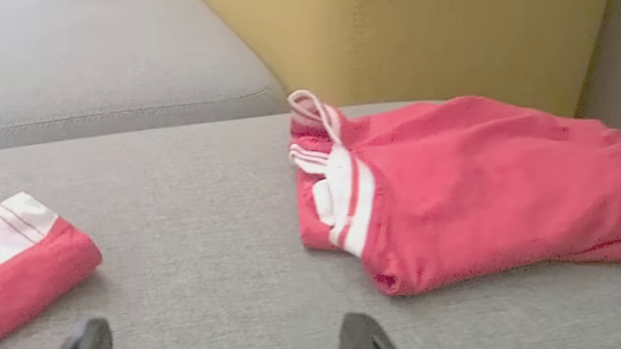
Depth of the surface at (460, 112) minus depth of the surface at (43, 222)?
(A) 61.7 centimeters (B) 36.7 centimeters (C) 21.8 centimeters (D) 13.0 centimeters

(D)

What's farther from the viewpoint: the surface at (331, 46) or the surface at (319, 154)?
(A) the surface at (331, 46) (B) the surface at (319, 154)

(A)

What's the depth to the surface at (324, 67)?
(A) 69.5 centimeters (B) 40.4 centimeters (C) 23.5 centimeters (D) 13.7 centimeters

(A)

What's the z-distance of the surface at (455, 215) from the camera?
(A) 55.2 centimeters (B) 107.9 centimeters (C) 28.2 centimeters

(C)

